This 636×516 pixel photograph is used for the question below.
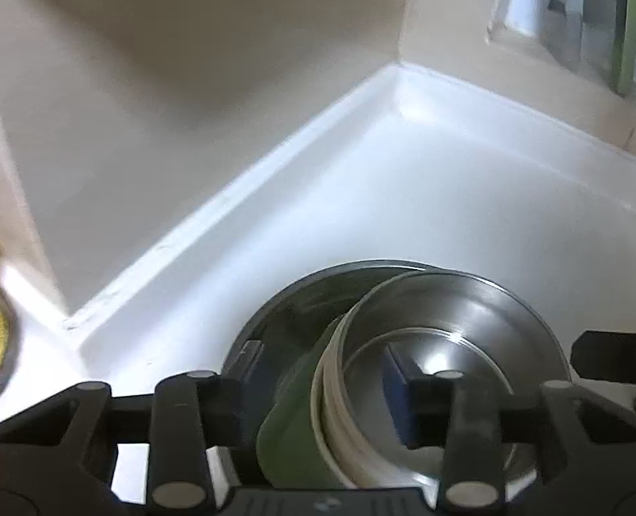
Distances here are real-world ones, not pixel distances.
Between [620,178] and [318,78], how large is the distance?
365 millimetres

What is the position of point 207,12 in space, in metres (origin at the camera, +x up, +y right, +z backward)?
(0.141, -0.065, -0.259)

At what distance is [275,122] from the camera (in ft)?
1.280

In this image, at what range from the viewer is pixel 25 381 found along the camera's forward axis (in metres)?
0.295

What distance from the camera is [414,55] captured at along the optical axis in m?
0.558

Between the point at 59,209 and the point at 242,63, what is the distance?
0.157 meters

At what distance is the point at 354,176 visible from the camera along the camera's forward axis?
1.606 feet

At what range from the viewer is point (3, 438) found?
71 millimetres

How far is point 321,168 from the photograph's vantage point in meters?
0.476

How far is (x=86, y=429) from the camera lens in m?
0.077

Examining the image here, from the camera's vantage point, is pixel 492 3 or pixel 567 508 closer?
pixel 567 508

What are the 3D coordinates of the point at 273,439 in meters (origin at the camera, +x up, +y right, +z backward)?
(-0.101, -0.025, -0.265)

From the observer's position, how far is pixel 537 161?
0.541 meters

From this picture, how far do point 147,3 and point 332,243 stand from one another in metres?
0.254

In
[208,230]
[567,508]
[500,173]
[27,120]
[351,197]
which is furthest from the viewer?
[500,173]

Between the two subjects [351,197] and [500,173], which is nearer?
[351,197]

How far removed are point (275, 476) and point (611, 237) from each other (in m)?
0.421

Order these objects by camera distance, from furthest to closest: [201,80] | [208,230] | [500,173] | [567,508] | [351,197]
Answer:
[500,173]
[351,197]
[208,230]
[201,80]
[567,508]

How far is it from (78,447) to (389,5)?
1.705ft

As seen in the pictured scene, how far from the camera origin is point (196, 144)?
12.26 inches

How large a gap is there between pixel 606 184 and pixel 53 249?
0.554 metres

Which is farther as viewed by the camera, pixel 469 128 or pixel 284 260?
pixel 469 128

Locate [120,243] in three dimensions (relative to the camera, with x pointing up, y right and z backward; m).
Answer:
(0.008, -0.119, -0.288)
